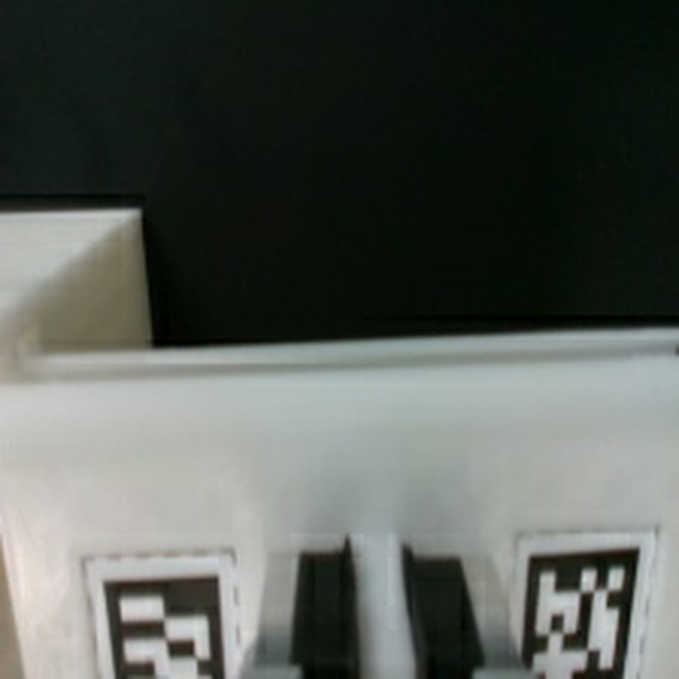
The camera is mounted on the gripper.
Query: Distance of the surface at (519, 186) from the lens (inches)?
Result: 4.9
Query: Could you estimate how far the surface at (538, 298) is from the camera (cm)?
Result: 13.0
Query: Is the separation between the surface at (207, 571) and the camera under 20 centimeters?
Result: yes
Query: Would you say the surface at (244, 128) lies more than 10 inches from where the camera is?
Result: no
